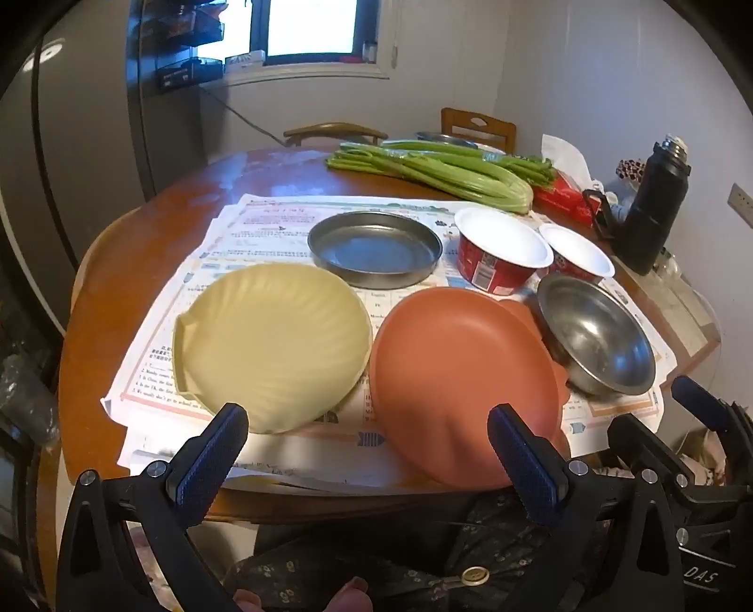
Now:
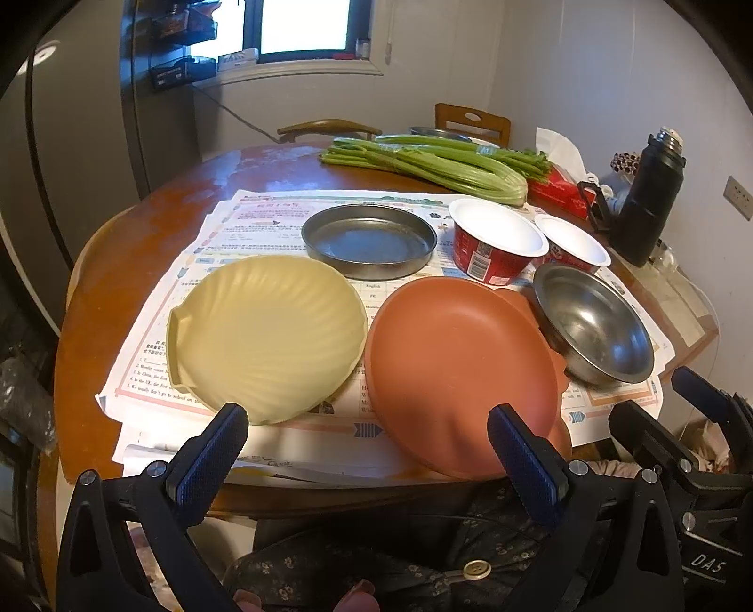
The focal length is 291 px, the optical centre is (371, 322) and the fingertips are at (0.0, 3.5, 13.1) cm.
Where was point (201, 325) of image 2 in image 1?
[207, 332]
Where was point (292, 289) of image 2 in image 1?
[297, 297]
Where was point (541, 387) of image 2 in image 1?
[542, 396]
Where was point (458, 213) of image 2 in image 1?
[464, 224]
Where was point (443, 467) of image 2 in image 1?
[443, 475]
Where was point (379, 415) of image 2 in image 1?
[382, 425]
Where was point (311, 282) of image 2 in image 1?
[317, 290]
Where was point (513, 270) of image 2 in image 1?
[517, 280]
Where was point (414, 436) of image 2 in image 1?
[415, 444]
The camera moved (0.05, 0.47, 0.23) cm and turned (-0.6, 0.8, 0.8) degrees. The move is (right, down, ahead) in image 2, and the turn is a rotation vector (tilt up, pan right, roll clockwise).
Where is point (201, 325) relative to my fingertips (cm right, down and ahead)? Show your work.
In image 1: (207, 332)
Lens distortion: too large to triangulate
Depth ≈ 19.8 cm
Right of the camera ≈ -13.2 cm
Down from the camera ≈ 0.3 cm
From the fingertips = (right, down, depth) − fingertips = (-13.2, 0.3, 19.8) − (0.0, 3.5, 13.1) = (-13.2, -3.2, 6.7) cm
Between the fingers? no
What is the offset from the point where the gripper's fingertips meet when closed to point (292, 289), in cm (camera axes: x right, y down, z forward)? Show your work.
In image 1: (297, 297)
Lens distortion: small
Corrected for the turn = (297, 297) rotated by (0.6, -0.8, -0.8) degrees = (292, 295)
Disparity in y = 295 − 289 = 6 px, too small to triangulate
Depth ≈ 22.9 cm
Right of the camera ≈ -6.5 cm
Down from the camera ≈ -2.7 cm
From the fingertips = (right, down, depth) − fingertips = (-6.5, -2.7, 22.9) − (0.0, 3.5, 13.1) = (-6.5, -6.2, 9.8) cm
Between the fingers? no
